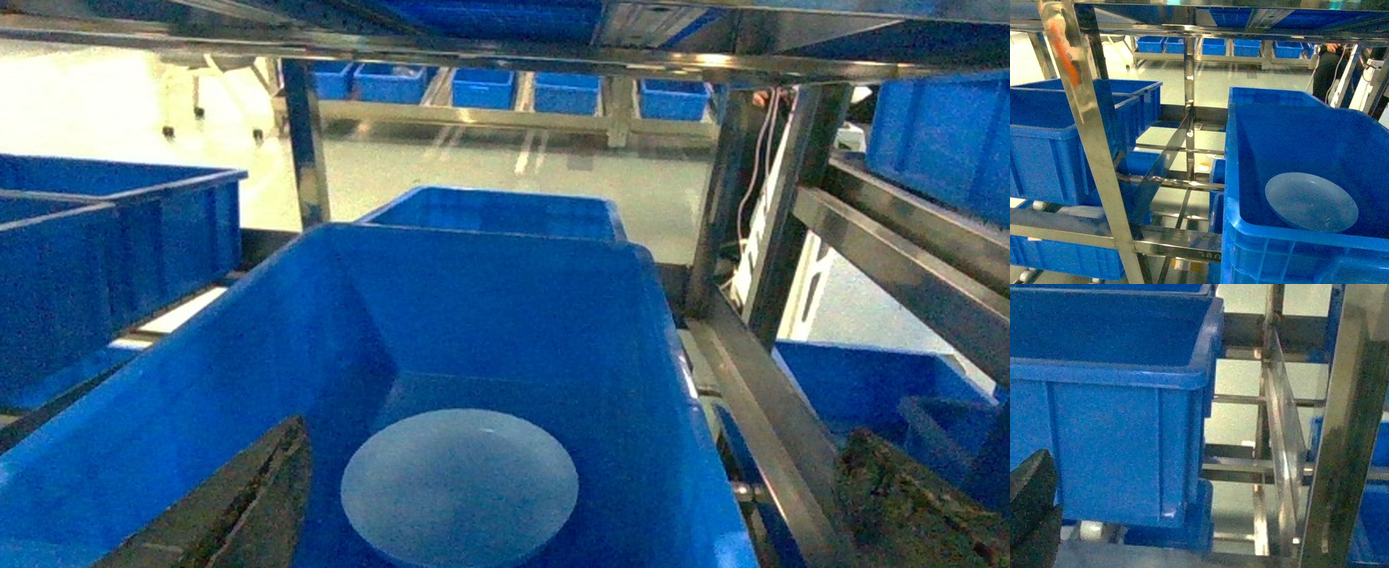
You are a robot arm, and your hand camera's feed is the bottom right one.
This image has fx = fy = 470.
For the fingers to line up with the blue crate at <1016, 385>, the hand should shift 18.2 centimetres left.
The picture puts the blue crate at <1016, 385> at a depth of 41.5 centimetres.
